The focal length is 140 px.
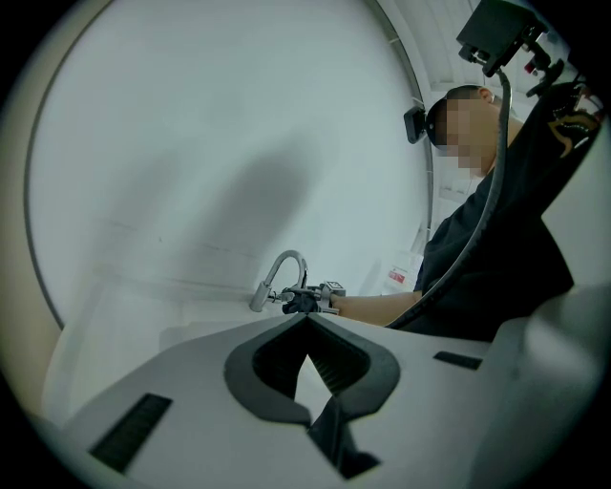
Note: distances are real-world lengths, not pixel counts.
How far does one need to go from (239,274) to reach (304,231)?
29.1cm

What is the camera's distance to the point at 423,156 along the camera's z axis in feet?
4.41

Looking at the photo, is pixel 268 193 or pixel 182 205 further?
pixel 268 193

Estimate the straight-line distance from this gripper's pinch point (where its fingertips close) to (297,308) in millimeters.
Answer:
371

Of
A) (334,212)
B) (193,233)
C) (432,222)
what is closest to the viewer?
(193,233)

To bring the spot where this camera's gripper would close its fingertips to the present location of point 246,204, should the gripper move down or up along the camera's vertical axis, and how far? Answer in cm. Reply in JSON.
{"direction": "up", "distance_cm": 16.9}

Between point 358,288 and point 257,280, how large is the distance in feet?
3.29

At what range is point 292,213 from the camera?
0.51 metres

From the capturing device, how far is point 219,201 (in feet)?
1.12

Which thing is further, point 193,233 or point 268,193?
point 268,193

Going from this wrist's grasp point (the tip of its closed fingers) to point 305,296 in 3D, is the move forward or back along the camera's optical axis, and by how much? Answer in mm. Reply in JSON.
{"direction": "forward", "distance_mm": 353}

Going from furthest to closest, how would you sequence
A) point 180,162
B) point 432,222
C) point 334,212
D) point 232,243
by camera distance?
point 432,222 > point 334,212 > point 232,243 > point 180,162

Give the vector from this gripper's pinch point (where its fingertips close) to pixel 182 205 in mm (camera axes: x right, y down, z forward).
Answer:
(-311, -150, 178)

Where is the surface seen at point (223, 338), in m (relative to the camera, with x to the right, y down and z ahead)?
(-0.046, 0.053, 0.066)

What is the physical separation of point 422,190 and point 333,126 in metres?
2.06

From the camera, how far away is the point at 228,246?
40.3 centimetres

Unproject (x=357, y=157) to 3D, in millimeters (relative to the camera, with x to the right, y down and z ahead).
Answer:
(254, -425, 610)

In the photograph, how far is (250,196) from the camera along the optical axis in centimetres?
39.2

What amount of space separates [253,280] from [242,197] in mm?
291

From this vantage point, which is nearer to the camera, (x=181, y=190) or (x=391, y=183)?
(x=181, y=190)

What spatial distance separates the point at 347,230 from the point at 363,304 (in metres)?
0.44

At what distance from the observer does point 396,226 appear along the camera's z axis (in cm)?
131.6

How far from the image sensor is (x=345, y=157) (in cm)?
56.1

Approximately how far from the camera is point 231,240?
1.317 feet

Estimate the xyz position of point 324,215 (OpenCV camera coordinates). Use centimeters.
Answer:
(8.2, -12.7, 60.9)

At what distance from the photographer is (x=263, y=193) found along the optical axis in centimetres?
41.3

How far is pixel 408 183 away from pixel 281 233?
141.7cm
